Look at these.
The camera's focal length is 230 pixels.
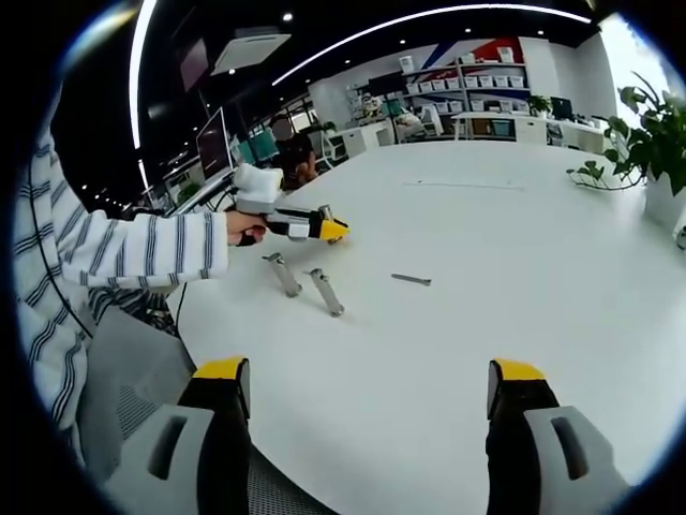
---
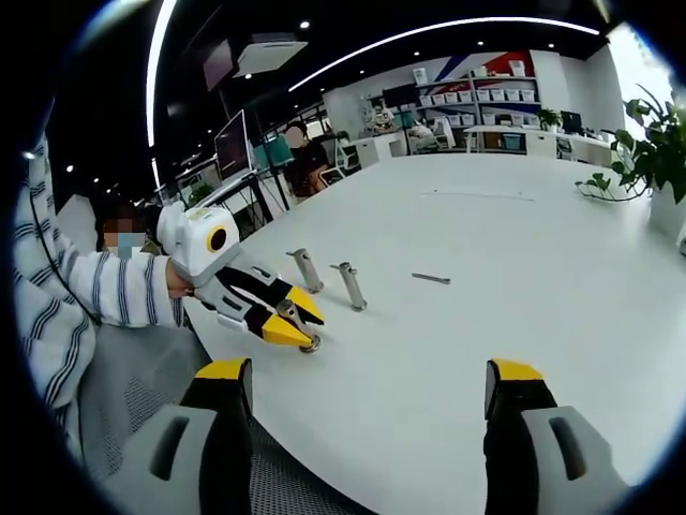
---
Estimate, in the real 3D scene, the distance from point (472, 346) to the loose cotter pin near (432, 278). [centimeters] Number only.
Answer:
11
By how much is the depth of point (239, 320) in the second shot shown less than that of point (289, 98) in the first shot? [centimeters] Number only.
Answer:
466
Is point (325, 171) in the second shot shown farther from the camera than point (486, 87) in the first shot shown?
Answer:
no
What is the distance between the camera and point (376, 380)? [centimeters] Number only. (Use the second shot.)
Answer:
19
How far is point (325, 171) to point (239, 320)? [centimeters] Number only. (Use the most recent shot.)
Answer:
244
